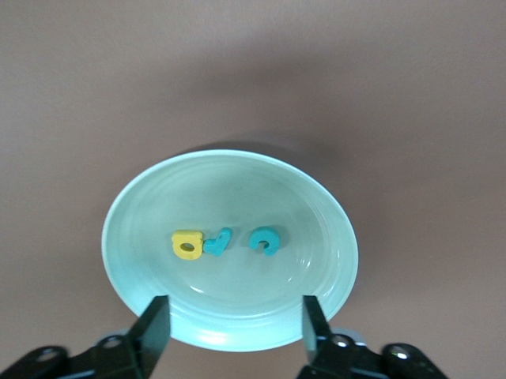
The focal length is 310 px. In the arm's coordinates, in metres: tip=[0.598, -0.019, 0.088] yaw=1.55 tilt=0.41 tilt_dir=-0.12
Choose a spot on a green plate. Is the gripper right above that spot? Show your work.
Green plate: at (237, 189)
Where the gripper would land: (246, 220)
Gap right in the picture ≈ -0.006 m
Gap up in the picture ≈ 0.027 m
Picture right, in the arm's axes = (cos(yaw), sin(yaw)) = (cos(1.55), sin(1.55)) = (0.021, 1.000)
Picture up, in the arm's axes = (-sin(yaw), cos(yaw)) = (-1.000, 0.021)
Move = gap right · picture right + gap up · picture up = -0.006 · (0.021, 1.000) + 0.027 · (-1.000, 0.021) = (-0.027, -0.005) m
Goal = tip + move = (0.598, -0.019) + (-0.027, -0.005) = (0.571, -0.024) m
Distance to move = √((-0.027)² + (-0.005)²) = 0.027 m
Lined up (within 0.02 m)? 0.027 ≥ 0.02, so no
